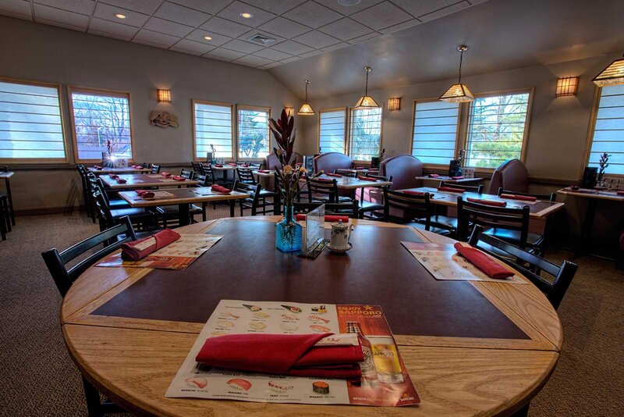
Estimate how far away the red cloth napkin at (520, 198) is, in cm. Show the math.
Edge pixels: (500, 195), (537, 199)
True size: about 38.4 cm
Size in the image = sqrt((537 - 500)^2 + (199 - 195)^2) = 37 px
Focal length: about 310 px
Depth = focal length * true size / size in the image = 310 * 38.4 / 37 = 321.7 cm
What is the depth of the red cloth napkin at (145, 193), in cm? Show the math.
Edge pixels: (137, 194), (155, 194)
True size: about 16.5 cm
Size in the image = 155 - 137 = 18 px
Depth = focal length * true size / size in the image = 310 * 16.5 / 18 = 284.2 cm
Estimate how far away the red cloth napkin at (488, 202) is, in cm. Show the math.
Edge pixels: (465, 199), (506, 204)
True size: about 36.6 cm
Size in the image = sqrt((506 - 465)^2 + (204 - 199)^2) = 41 px
Depth = focal length * true size / size in the image = 310 * 36.6 / 41 = 276.7 cm
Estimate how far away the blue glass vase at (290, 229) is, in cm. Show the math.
Edge pixels: (287, 205), (287, 253)
True size: about 20.7 cm
Size in the image = 253 - 205 = 48 px
Depth = focal length * true size / size in the image = 310 * 20.7 / 48 = 133.7 cm
